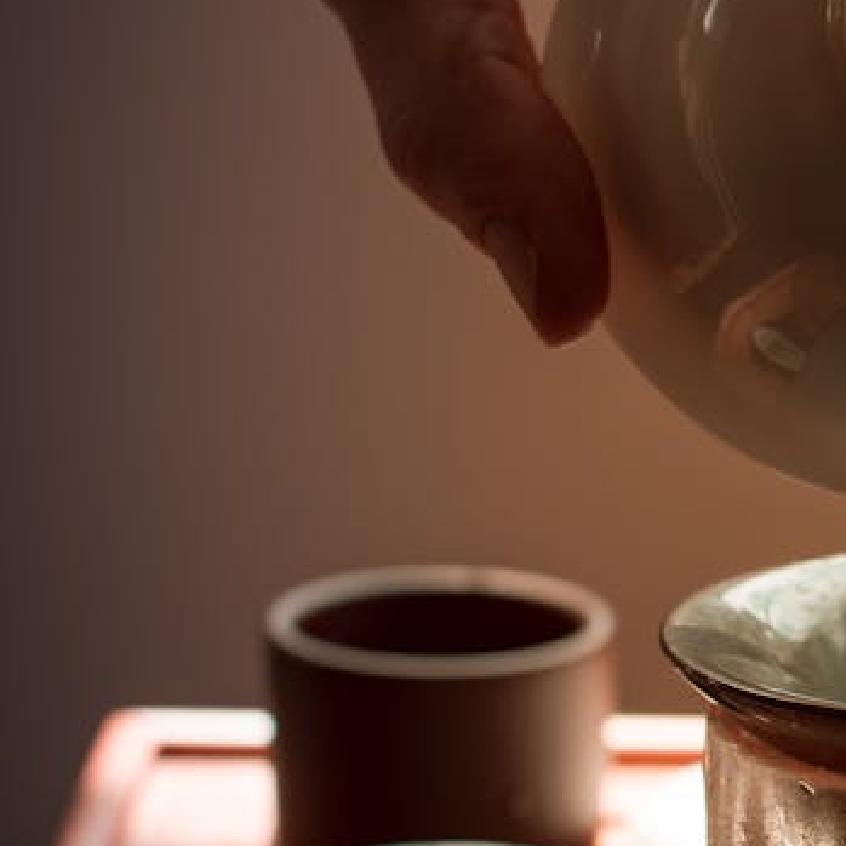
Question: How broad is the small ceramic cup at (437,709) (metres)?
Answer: 0.058 metres.

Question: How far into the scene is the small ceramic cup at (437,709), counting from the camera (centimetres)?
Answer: 64.9 centimetres.

